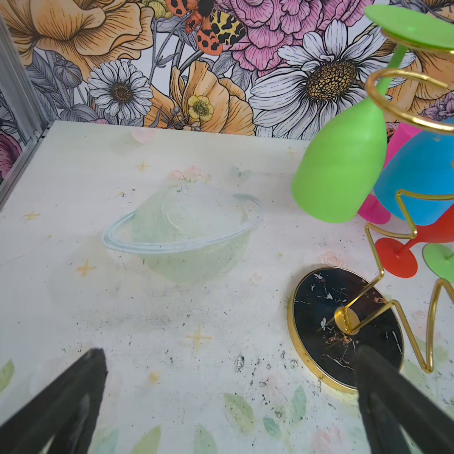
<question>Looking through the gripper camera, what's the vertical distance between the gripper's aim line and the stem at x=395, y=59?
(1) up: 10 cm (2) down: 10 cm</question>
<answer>(1)</answer>
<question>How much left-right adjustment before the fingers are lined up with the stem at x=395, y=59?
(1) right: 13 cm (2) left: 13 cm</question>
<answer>(1)</answer>
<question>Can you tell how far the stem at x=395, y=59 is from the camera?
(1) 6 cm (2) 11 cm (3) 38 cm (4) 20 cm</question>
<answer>(4)</answer>
